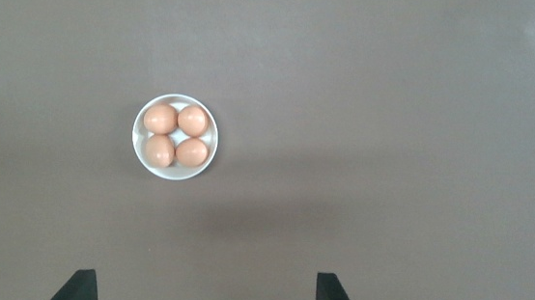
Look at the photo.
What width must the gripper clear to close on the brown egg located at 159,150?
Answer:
About 4.1 cm across.
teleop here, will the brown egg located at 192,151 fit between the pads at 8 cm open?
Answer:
yes
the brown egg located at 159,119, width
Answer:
I'd put it at 4.5 cm.
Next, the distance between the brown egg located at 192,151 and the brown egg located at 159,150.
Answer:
Estimated: 4.6 cm.
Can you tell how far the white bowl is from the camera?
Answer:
53.4 cm.
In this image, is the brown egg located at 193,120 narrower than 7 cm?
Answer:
yes
